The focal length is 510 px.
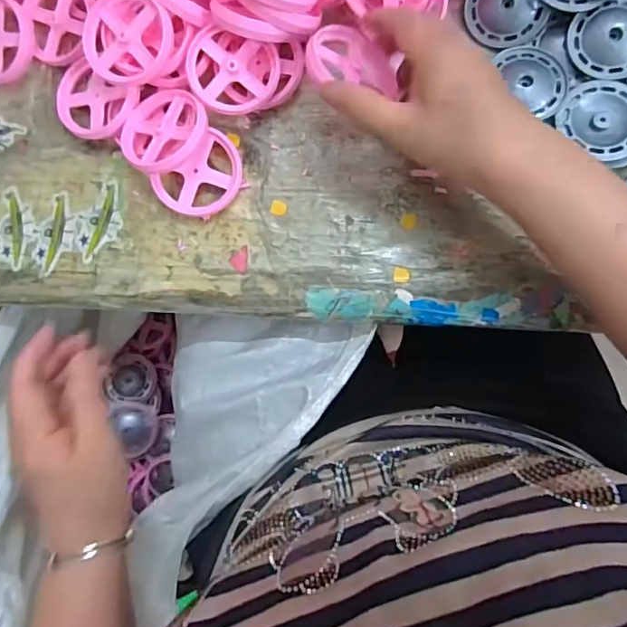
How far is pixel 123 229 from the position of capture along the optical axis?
379mm

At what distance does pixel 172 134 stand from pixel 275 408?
21.2 centimetres

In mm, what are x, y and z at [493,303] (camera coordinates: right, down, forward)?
(125, -9, 356)

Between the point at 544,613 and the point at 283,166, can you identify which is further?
the point at 283,166

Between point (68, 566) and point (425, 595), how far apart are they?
23.1 cm

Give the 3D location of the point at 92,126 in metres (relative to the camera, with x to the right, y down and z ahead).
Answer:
(-0.163, -0.139, 0.361)

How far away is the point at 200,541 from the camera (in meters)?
0.394

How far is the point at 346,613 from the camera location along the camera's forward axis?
0.227m

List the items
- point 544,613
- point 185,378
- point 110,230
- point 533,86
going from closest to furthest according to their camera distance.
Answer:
point 544,613, point 533,86, point 110,230, point 185,378

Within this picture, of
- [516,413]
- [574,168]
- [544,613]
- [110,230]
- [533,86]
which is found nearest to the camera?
[544,613]

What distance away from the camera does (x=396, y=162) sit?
360 millimetres

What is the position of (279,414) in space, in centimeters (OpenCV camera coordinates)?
(-2.5, 7.1, 39.2)

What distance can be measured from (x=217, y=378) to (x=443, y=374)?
0.730ft

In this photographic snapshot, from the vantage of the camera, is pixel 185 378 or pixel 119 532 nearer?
pixel 119 532

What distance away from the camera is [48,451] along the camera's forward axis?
331 millimetres

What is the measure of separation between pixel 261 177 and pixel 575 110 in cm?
22.6

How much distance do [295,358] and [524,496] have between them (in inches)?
8.02

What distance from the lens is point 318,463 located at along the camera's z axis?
1.099 feet

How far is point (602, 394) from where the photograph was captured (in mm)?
450

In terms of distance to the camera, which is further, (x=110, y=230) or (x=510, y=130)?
(x=110, y=230)

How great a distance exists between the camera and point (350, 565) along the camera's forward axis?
0.245 metres

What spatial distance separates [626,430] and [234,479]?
0.320 meters

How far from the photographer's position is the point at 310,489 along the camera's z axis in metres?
0.326
